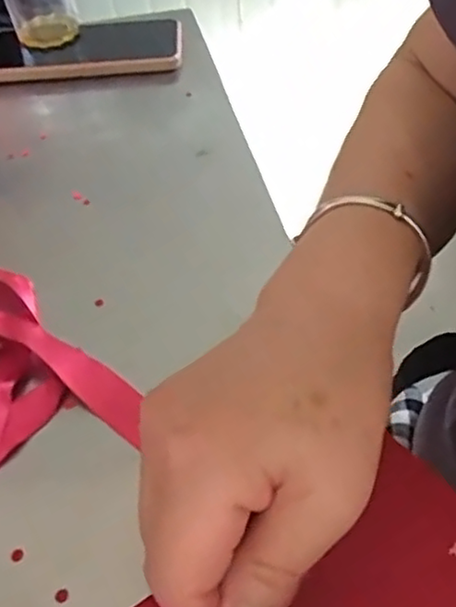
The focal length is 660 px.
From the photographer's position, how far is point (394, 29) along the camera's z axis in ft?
6.632

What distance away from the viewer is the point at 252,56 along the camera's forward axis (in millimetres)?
1970

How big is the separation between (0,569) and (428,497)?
168 millimetres

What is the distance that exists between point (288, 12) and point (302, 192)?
0.576m

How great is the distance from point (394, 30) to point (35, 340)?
2.009m

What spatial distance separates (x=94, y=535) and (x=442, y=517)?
137 mm

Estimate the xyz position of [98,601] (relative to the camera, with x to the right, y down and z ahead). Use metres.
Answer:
(-0.048, 0.110, 0.253)

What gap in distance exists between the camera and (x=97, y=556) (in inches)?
10.45

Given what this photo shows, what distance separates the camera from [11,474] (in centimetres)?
28.9

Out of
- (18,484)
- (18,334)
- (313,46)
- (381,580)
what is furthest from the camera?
(313,46)

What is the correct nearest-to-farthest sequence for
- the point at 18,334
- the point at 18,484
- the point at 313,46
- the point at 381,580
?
the point at 381,580 → the point at 18,484 → the point at 18,334 → the point at 313,46

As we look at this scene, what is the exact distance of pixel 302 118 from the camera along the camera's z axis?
2134mm

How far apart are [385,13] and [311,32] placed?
9.41 inches

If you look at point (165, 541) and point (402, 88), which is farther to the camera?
point (402, 88)

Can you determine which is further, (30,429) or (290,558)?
(30,429)

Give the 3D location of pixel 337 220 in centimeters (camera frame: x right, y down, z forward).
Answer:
(4.5, -3.5, 27.0)

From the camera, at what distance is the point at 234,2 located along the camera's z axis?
184.6 centimetres

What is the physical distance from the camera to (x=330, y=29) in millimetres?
1980

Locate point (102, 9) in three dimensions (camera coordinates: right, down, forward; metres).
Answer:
(-0.323, -0.761, 1.655)

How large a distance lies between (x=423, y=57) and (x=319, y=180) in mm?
1887

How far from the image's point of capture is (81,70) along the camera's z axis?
51.6 cm

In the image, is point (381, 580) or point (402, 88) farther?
point (402, 88)

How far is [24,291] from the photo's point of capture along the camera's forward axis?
35.4 cm
